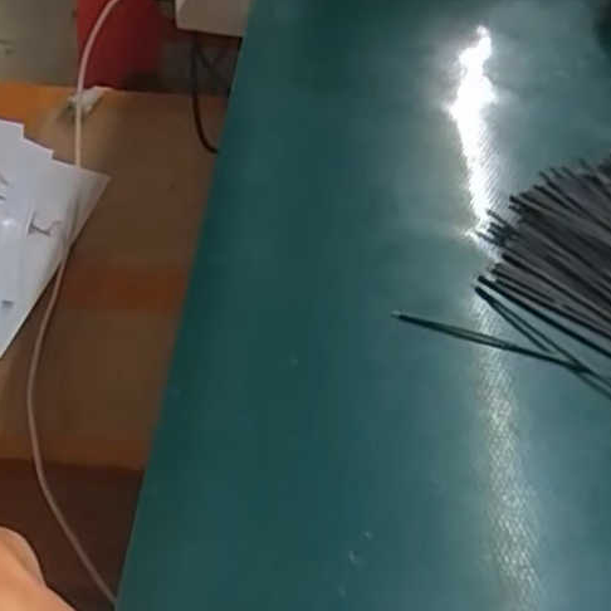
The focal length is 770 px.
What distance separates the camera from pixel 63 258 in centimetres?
66.2

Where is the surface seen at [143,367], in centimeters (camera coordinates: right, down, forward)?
(-13.1, 5.0, 61.6)

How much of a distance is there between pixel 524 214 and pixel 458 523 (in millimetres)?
124

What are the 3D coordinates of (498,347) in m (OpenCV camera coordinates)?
(0.060, 0.014, 0.249)

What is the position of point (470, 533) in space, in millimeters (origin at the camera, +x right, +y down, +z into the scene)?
(43, 60, 202)

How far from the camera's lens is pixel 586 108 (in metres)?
0.346

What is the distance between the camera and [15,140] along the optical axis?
73.7 centimetres

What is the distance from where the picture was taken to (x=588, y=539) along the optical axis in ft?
0.671

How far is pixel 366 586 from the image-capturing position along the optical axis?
18.8cm

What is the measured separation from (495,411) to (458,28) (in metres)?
0.215

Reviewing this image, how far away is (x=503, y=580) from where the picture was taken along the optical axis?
0.194m

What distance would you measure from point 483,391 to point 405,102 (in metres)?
0.151

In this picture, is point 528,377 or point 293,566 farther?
point 528,377

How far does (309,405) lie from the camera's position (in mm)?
221

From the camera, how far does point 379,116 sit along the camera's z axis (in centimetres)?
32.7

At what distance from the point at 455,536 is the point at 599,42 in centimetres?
27.2

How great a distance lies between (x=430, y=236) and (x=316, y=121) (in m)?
0.067

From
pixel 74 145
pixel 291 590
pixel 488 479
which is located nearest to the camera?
pixel 291 590

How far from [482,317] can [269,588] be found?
0.116 meters

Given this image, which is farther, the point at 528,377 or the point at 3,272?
the point at 3,272

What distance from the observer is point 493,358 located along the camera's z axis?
9.62 inches

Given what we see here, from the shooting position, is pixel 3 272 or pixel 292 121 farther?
pixel 3 272

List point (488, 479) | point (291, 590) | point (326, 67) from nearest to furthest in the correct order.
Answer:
point (291, 590) → point (488, 479) → point (326, 67)
